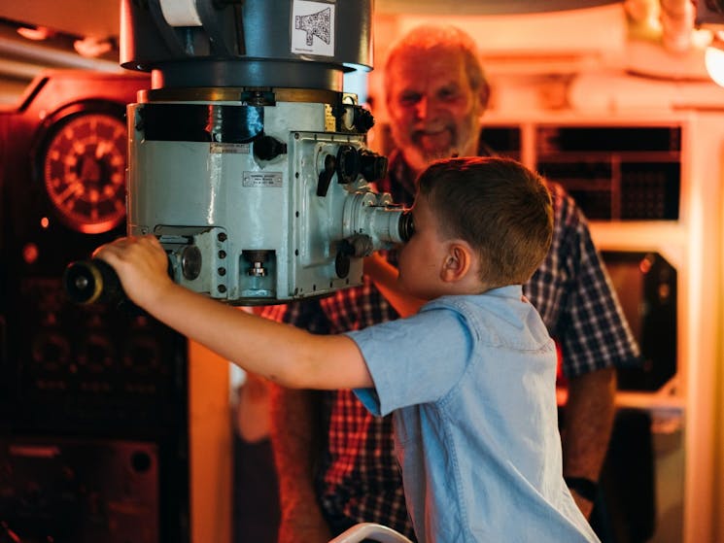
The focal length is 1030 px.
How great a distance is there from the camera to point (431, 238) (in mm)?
1478

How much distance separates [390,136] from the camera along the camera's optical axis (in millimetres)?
3742

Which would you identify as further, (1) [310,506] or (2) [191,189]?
(1) [310,506]

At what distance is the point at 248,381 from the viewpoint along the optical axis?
362cm

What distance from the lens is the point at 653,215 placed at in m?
3.54

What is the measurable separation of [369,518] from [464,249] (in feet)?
3.05

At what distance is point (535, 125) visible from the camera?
3.57 meters

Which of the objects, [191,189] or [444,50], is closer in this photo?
[191,189]

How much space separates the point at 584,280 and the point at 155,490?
1.22m

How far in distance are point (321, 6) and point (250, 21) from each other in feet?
0.32

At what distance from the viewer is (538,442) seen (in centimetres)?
149

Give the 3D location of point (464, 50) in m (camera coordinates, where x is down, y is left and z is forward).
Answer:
(-0.53, -0.24, 2.46)

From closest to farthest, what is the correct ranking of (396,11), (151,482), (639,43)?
(396,11) → (151,482) → (639,43)

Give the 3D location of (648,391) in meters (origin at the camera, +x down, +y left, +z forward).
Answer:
(0.42, -0.99, 3.56)

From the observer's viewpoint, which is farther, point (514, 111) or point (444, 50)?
point (514, 111)

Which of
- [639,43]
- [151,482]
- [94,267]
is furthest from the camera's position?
[639,43]

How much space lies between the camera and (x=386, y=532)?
164cm

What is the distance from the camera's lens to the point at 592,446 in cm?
245

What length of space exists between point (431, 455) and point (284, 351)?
0.31 meters

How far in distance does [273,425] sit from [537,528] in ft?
3.61

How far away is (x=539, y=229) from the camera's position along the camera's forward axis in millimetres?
1501

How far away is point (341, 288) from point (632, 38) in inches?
98.8

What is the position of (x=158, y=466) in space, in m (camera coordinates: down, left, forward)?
(0.51, 0.53, 2.67)
